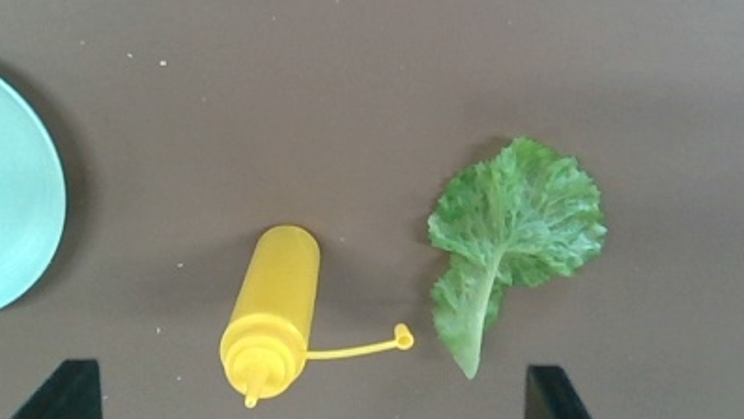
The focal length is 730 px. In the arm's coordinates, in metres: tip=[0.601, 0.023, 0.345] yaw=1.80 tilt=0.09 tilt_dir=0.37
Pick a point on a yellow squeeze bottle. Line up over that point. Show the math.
Yellow squeeze bottle: at (264, 339)
Spot straight below the gripper: (340, 103)
Gap right in the image ≈ -0.039 m
Gap up in the image ≈ -0.099 m
Image right, in the arm's axes = (cos(yaw), sin(yaw)) = (cos(1.80), sin(1.80)) = (-0.227, 0.974)
Image up, in the arm's axes = (-sin(yaw), cos(yaw)) = (-0.974, -0.227)
Move = gap right * image right + gap up * image up = -0.039 * (-0.227, 0.974) + (-0.099) * (-0.974, -0.227) = (0.105, -0.016) m
Target = tip + move = (0.601, 0.023) + (0.105, -0.016) = (0.706, 0.007) m
Length of the move = sqrt(0.105^2 + (-0.016)^2) = 0.106 m
Lined up to begin with (within 0.02 m)? 0.106 >= 0.02, so no
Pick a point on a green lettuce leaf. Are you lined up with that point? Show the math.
Green lettuce leaf: at (518, 217)
Spot straight below the gripper: (340, 103)
Gap right in the image ≈ 0.123 m
Gap up in the image ≈ -0.079 m
Image right, in the arm's axes = (cos(yaw), sin(yaw)) = (cos(1.80), sin(1.80)) = (-0.227, 0.974)
Image up, in the arm's axes = (-sin(yaw), cos(yaw)) = (-0.974, -0.227)
Move = gap right * image right + gap up * image up = 0.123 * (-0.227, 0.974) + (-0.079) * (-0.974, -0.227) = (0.049, 0.138) m
Target = tip + move = (0.601, 0.023) + (0.049, 0.138) = (0.650, 0.161) m
Length of the move = sqrt(0.049^2 + 0.138^2) = 0.146 m
Lined up (within 0.02 m)? 0.146 >= 0.02, so no
